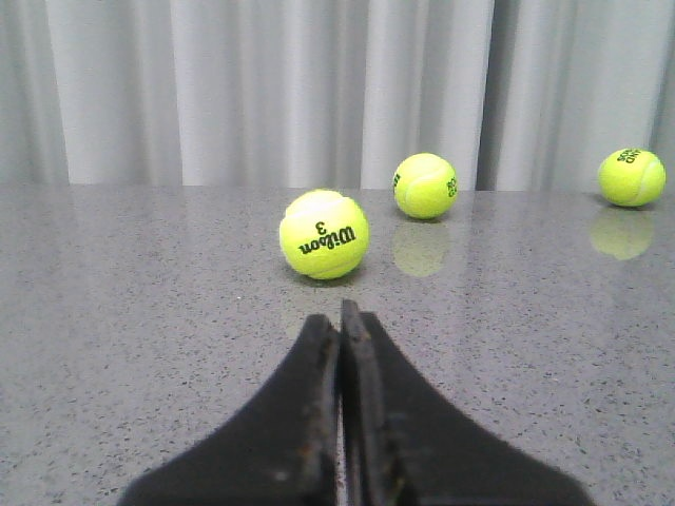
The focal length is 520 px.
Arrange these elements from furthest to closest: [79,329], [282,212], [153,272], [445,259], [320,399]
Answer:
[282,212] > [445,259] > [153,272] > [79,329] > [320,399]

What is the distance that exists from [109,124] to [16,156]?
135mm

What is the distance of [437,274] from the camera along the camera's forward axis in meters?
0.41

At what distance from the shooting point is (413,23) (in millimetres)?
619

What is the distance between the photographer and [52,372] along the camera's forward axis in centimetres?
28.1

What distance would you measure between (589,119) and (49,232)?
2.080 feet

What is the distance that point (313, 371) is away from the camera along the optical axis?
0.300 feet

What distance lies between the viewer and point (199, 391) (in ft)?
0.88

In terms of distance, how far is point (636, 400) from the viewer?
0.869 ft

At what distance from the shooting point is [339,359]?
4.45 inches

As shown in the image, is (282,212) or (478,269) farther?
(282,212)

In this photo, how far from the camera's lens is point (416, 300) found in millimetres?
367

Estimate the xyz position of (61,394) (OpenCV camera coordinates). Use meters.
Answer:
(-0.140, 0.084, 0.264)

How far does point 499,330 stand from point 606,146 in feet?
1.47

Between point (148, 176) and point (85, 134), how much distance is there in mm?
89

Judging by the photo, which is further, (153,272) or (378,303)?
(153,272)

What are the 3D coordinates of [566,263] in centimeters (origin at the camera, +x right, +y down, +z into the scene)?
(19.2, 2.8, 43.8)

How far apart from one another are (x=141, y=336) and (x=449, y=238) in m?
0.29

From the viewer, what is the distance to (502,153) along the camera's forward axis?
26.43 inches

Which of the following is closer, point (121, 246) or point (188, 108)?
point (121, 246)

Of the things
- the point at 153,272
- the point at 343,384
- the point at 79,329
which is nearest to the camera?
the point at 343,384

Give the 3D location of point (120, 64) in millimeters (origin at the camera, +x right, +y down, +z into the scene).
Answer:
(-266, -202, 638)

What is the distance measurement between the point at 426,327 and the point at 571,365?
8.5 centimetres
